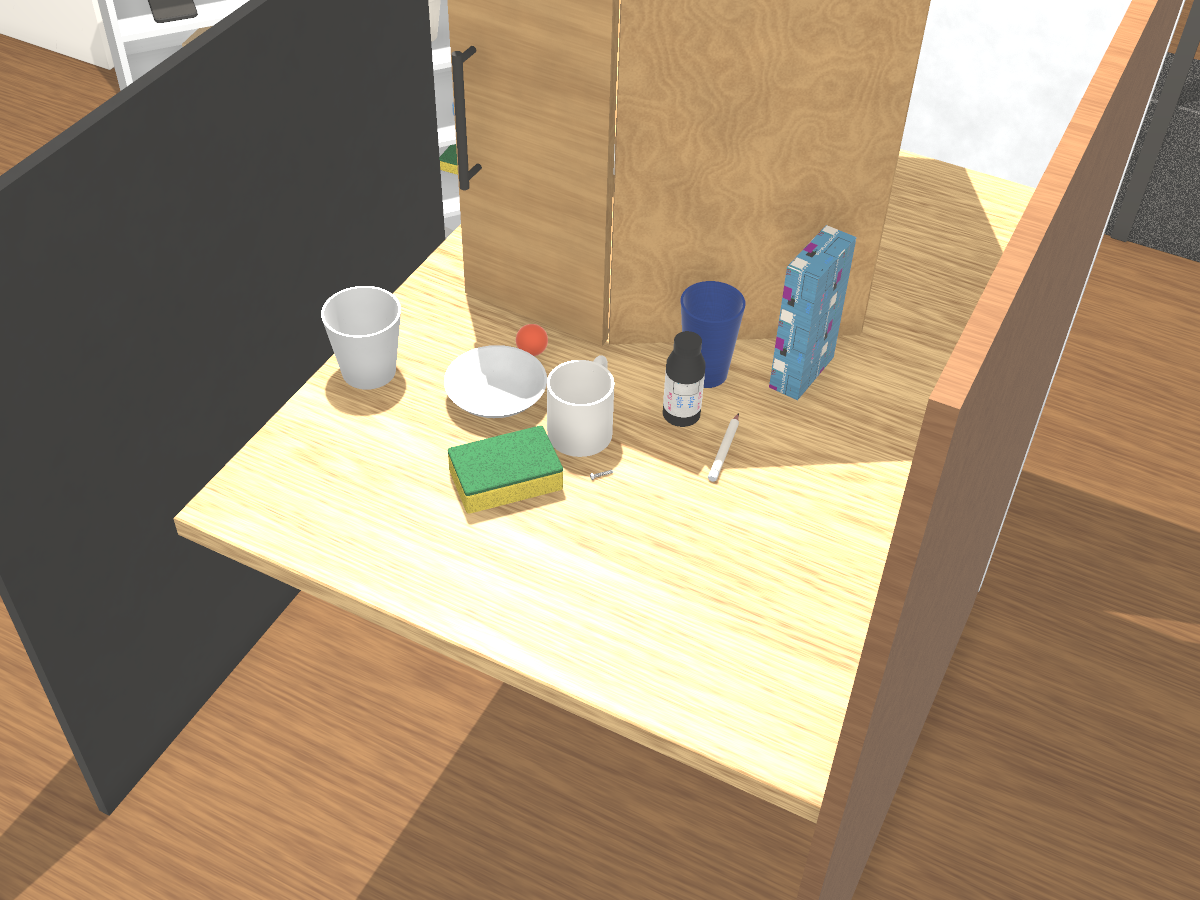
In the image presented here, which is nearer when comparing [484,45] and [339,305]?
[484,45]

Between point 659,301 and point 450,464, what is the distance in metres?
0.320

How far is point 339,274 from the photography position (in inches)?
88.24

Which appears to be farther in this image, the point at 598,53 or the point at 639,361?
the point at 639,361

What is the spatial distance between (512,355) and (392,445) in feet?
0.594

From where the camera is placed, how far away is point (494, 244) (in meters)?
1.636

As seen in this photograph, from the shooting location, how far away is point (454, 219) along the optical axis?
324.4 centimetres

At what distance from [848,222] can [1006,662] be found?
3.757ft

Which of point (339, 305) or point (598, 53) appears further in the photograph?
point (339, 305)

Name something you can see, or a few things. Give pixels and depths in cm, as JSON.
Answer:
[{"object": "sponge", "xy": [505, 469], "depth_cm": 147.1}, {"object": "cup", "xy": [713, 334], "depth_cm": 154.3}]

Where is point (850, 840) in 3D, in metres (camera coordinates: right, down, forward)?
(0.265, 0.412, 1.483)

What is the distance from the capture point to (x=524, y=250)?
1.618m

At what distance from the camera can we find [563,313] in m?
1.653

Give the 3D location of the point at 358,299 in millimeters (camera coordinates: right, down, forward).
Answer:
(-274, -171, 1592)

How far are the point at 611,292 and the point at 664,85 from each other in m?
0.271

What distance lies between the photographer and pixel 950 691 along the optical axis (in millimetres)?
2380

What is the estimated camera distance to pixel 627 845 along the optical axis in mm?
2169

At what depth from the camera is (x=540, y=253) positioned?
5.274ft
